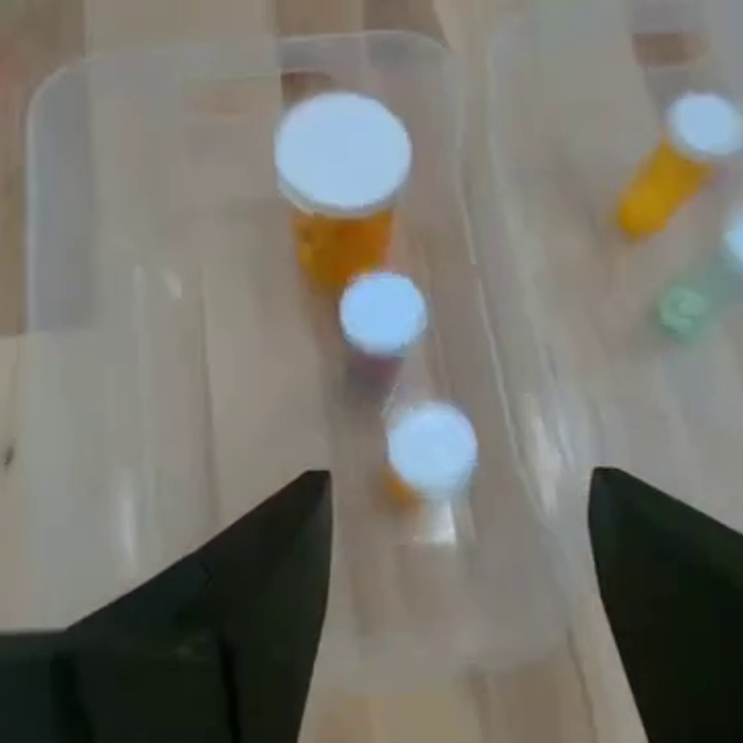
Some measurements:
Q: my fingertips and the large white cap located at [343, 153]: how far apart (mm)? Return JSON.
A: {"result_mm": 140}
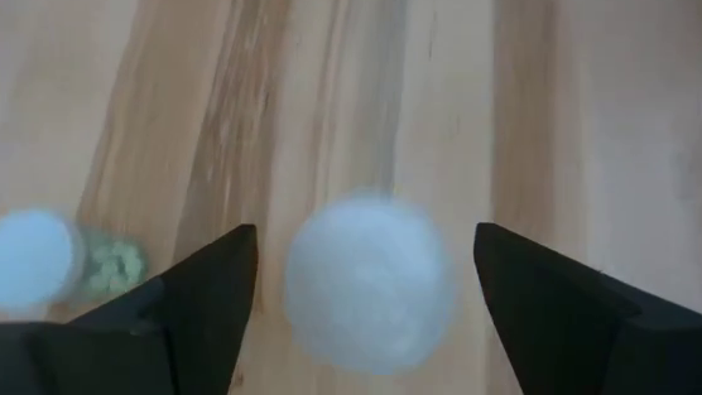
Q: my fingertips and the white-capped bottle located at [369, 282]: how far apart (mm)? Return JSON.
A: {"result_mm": 12}
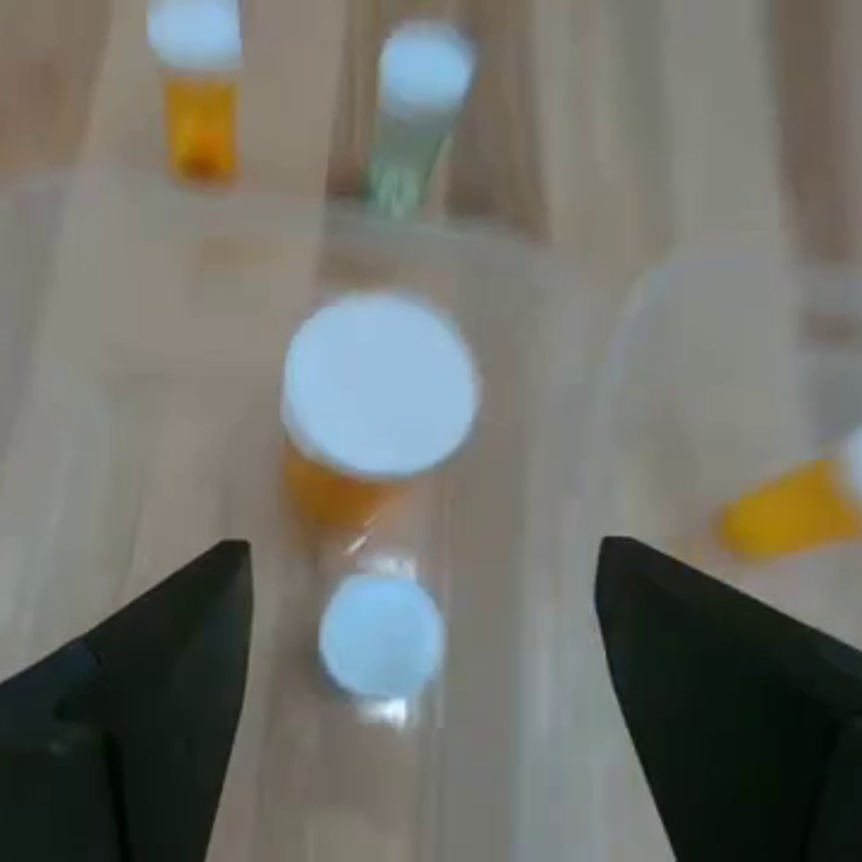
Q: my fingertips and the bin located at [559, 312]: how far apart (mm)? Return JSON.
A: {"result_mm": 184}
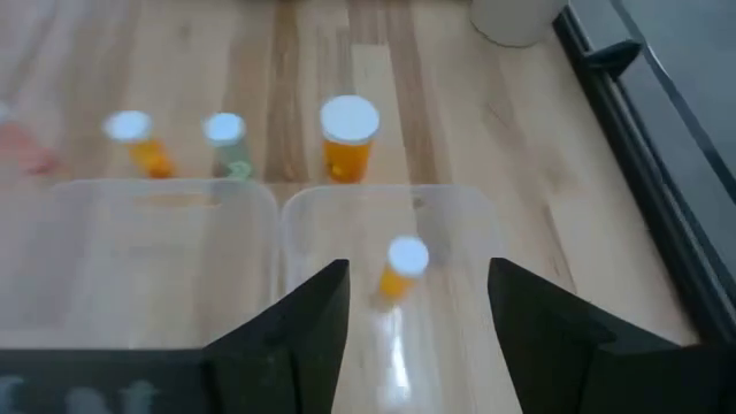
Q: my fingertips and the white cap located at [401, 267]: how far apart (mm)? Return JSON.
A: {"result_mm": 127}
